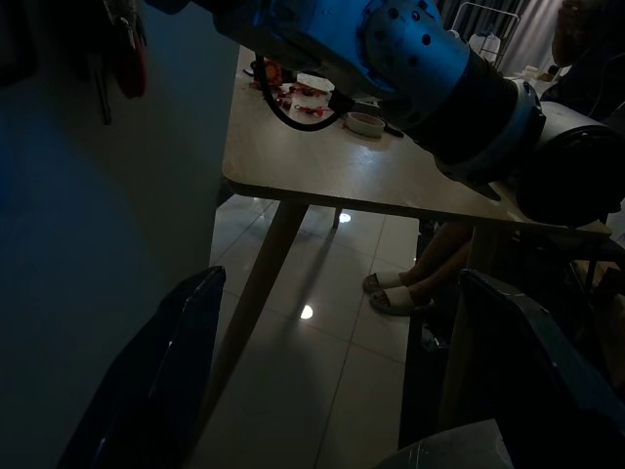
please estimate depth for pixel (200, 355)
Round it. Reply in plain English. It's roughly 9cm from the lens.
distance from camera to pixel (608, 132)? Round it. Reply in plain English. Roughly 21cm.
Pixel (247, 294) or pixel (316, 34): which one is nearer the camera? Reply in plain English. Pixel (316, 34) is the nearer one.
